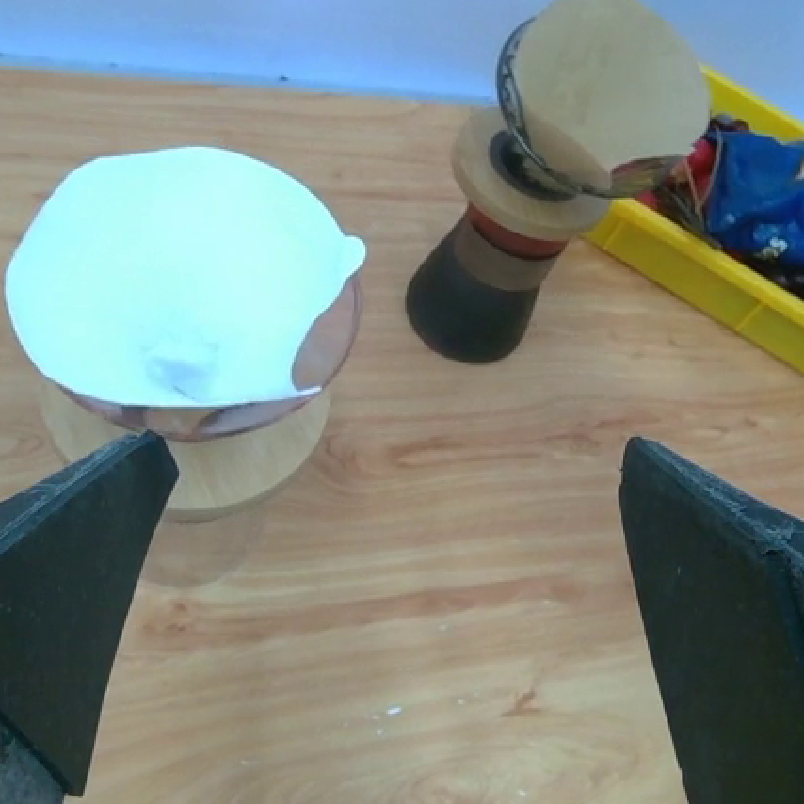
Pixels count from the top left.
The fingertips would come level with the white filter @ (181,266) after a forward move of 11.4 centimetres.
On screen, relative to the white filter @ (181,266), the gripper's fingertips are lower.
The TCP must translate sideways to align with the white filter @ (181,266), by 6.9 centimetres left.
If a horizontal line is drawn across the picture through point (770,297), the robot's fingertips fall below it.
